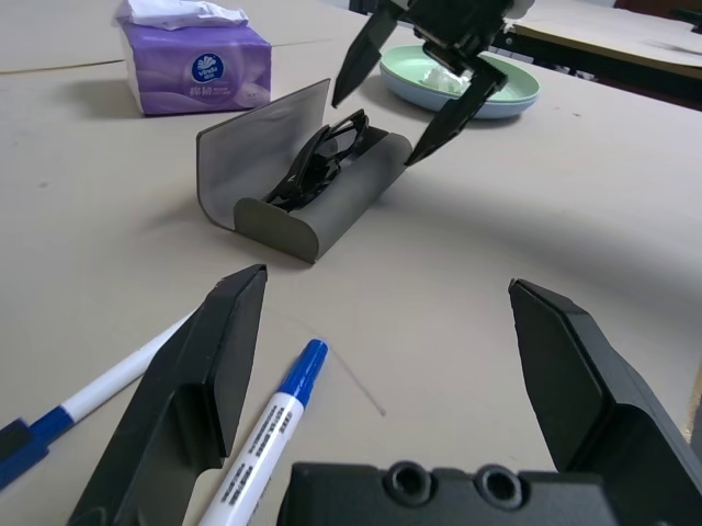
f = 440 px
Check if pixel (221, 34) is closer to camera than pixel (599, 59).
yes
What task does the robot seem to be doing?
It seems to be putting dark glasses away in a grey case.
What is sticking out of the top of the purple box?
A white tissue
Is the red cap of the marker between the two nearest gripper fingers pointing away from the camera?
The cap does point away from the camera, but it is blue, not red.
